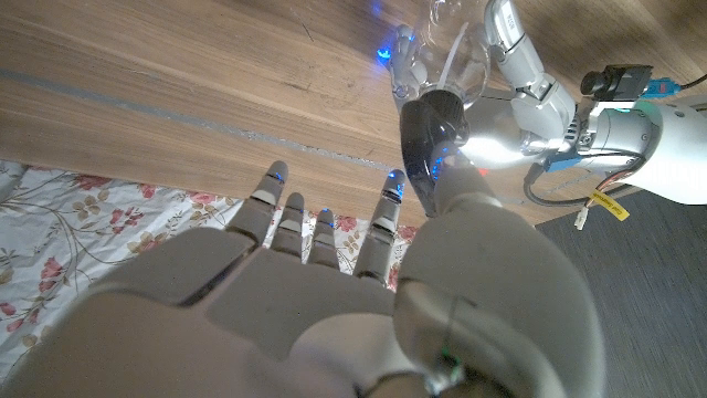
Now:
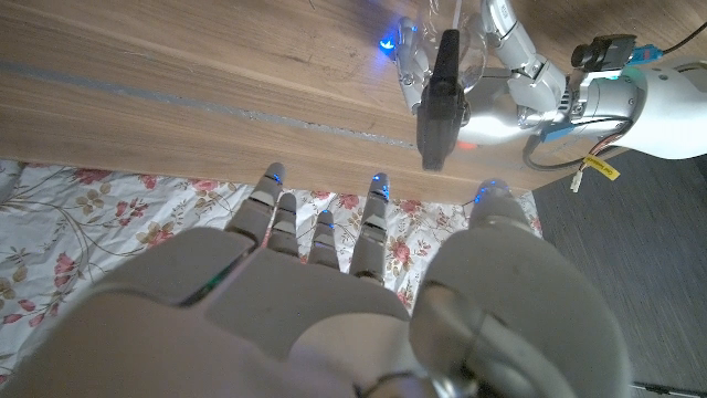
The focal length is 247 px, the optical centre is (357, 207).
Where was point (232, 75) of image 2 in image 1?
[232, 97]
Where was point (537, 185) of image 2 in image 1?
[540, 220]
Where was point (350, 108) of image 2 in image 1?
[348, 135]
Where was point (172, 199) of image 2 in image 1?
[168, 210]
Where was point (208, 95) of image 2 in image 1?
[208, 114]
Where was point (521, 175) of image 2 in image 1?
[523, 209]
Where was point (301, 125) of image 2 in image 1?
[299, 147]
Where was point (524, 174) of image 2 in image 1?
[525, 209]
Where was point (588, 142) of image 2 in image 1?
[593, 181]
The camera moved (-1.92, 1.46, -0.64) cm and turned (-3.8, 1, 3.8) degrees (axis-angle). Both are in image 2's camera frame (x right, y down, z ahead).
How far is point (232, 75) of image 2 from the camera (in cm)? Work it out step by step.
In image 1: (232, 97)
Lens distortion: small, but non-square pixels can throw off triangulation
Depth by eye: about 33.4 cm
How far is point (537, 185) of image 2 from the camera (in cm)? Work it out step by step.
In image 1: (540, 220)
Lens distortion: small
Without the rotation = (540, 220) rotated by (3.8, -1, -3.8) degrees = (533, 192)
Parallax in y = 192 - 185 = 7 px, too small to triangulate
Depth by eye: about 82.3 cm
